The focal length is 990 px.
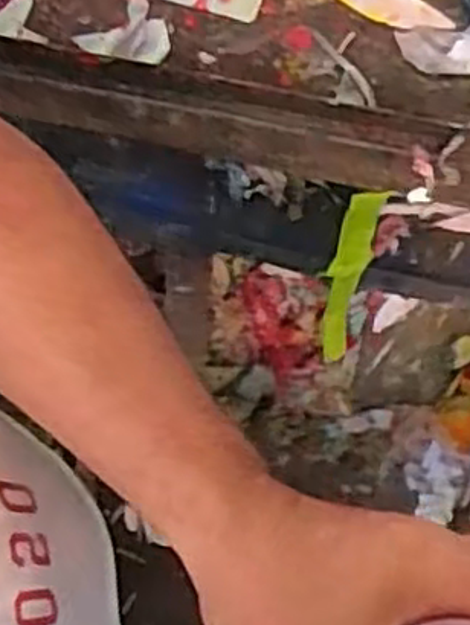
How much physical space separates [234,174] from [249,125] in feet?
0.291

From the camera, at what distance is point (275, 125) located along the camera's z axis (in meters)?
0.678

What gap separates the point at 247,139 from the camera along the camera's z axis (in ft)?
2.197

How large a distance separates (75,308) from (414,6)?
0.430 m

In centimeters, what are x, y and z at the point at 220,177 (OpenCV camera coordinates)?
(-1.1, -10.6, 77.3)

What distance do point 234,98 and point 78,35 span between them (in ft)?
0.403

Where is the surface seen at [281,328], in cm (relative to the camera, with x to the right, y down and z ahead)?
(7.2, 2.3, 153.1)

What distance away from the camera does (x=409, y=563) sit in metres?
0.383

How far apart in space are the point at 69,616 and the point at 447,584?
17.4 centimetres

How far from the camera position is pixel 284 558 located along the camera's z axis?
0.393 m

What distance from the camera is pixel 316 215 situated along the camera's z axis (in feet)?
2.540

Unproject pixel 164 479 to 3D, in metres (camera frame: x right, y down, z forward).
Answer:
(-0.028, 0.066, 0.411)

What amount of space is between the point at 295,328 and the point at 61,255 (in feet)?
3.650

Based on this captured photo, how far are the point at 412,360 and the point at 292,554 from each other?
3.846 feet

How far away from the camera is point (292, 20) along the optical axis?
2.351ft

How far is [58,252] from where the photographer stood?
42.8cm

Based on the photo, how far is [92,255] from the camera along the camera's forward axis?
17.19 inches

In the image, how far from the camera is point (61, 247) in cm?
42.9
